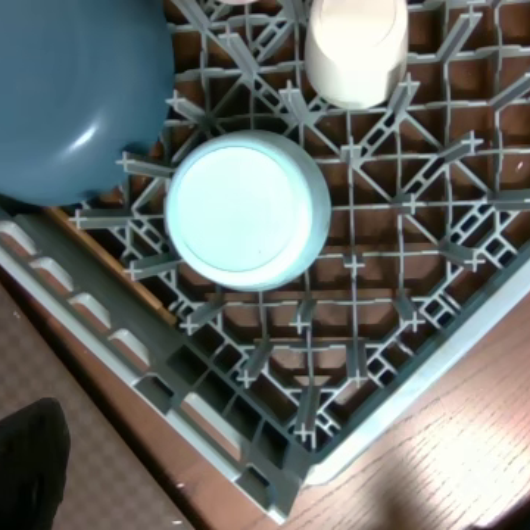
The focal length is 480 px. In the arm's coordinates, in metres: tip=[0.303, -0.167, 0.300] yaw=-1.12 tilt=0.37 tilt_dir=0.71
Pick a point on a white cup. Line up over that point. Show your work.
White cup: pixel (355, 43)
Going straight down, the gripper lands at: (332, 279)
Error right in the picture ~ 0.015 m
Error up in the picture ~ 0.153 m
Picture right, in the arm's axes = (cos(yaw), sin(yaw)) = (cos(-1.12), sin(-1.12)) = (0.436, -0.900)
Picture up, in the arm's axes = (-sin(yaw), cos(yaw)) = (0.900, 0.436)
Move = error right * picture right + error up * picture up = 0.015 * (0.436, -0.900) + 0.153 * (0.900, 0.436) = (0.144, 0.053) m
Target = tip + move = (0.303, -0.167) + (0.144, 0.053) = (0.447, -0.114) m
Length of the move = sqrt(0.144**2 + 0.053**2) = 0.153 m
Already lined up (within 0.02 m)? 0.153 >= 0.02, so no
